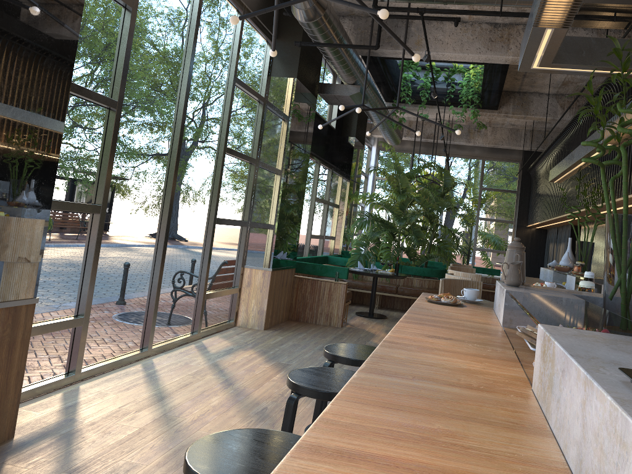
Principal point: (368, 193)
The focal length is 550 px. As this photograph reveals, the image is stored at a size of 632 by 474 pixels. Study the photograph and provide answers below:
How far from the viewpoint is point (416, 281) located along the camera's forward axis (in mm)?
10534

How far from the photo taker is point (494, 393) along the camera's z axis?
1.19 meters

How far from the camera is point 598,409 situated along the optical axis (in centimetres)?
70

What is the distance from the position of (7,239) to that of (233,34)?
393 cm

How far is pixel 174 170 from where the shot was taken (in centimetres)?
518

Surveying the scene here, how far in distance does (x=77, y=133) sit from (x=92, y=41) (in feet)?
2.24

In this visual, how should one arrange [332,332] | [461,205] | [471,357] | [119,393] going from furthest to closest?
1. [461,205]
2. [332,332]
3. [119,393]
4. [471,357]

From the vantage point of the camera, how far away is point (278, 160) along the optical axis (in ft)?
23.3

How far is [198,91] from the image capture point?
5.57 meters

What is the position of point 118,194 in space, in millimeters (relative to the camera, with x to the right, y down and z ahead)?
(-2039, 8, 4467)

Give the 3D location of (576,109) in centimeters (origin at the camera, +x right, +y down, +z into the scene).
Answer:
(395, -159, 1043)

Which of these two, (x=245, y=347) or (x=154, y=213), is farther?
(x=245, y=347)

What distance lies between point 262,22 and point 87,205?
3569mm

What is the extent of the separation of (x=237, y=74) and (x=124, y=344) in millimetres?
3214

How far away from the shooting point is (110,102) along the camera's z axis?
4.16 metres

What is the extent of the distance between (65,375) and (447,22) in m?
6.17

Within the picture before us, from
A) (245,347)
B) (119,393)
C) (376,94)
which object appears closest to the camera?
(119,393)

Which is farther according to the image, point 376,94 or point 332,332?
point 376,94

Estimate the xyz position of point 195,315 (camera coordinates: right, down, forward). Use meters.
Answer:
(-1.90, 1.34, 6.01)

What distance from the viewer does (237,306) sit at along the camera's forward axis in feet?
22.9

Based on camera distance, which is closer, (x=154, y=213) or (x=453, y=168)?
(x=154, y=213)

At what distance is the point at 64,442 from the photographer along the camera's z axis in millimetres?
3078

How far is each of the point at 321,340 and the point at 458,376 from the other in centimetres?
562
